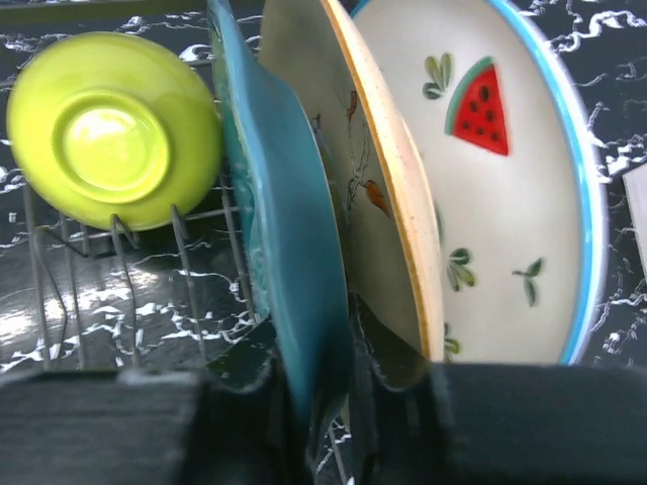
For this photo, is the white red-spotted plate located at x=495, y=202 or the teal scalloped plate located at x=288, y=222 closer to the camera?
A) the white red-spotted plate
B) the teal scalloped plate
B)
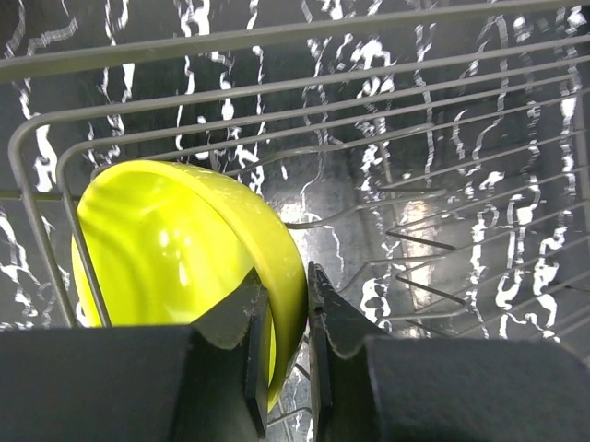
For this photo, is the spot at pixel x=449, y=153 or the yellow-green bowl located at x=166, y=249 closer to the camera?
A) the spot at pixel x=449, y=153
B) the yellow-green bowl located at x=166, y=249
B)
